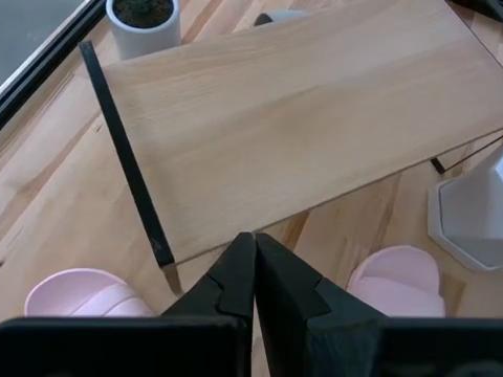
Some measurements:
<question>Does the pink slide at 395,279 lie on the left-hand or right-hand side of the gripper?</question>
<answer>right</answer>
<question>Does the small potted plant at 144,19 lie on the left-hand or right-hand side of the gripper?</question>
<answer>left</answer>
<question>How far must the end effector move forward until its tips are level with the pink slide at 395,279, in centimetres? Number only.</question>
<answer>23.9</answer>
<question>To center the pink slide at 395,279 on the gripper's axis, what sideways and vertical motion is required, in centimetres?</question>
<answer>18.4 right, 17.6 down</answer>
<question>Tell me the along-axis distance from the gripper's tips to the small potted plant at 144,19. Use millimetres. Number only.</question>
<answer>386</answer>
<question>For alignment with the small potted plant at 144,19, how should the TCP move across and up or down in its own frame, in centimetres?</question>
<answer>12.0 left, 11.5 up</answer>
